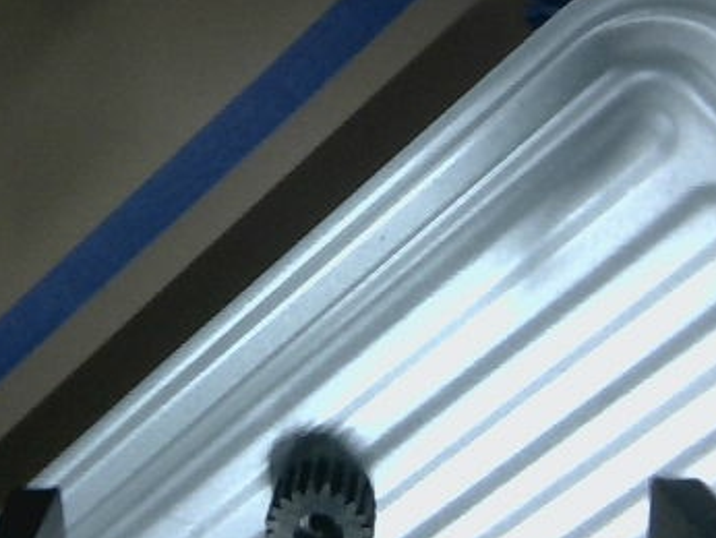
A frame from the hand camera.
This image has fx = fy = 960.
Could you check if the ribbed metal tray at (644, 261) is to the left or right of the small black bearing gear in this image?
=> right
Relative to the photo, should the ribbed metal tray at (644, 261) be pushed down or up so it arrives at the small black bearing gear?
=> down
